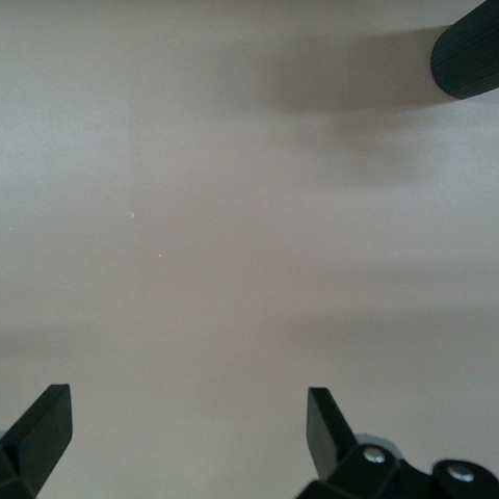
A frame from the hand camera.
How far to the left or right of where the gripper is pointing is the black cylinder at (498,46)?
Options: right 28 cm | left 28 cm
right 28 cm
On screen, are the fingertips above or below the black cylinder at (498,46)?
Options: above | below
below
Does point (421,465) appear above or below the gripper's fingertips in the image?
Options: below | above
below
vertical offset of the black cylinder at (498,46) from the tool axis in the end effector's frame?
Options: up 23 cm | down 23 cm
up 23 cm
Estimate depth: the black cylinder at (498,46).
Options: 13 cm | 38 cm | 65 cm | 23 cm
38 cm
